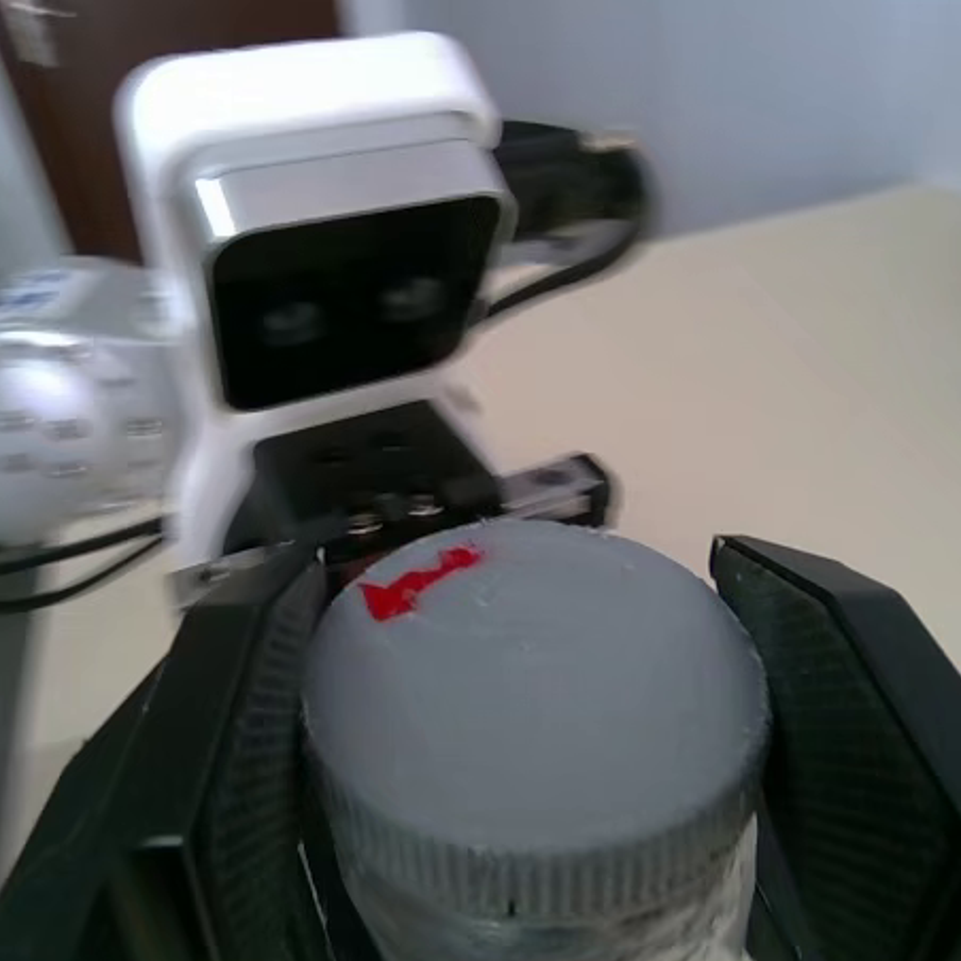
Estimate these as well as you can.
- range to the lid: 7.7cm
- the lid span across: 4.3cm
